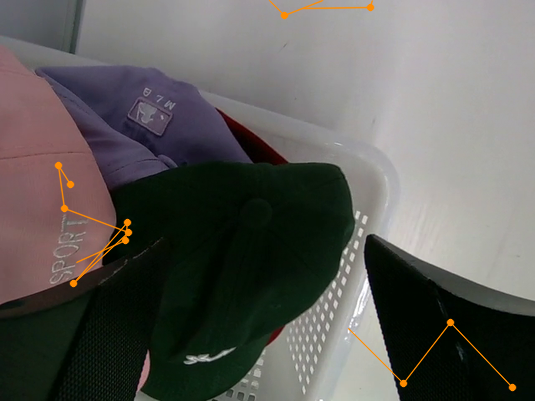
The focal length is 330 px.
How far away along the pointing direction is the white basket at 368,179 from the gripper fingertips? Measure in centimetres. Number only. 8.4
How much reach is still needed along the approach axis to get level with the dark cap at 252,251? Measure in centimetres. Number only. 0.6
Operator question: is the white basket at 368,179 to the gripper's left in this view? no
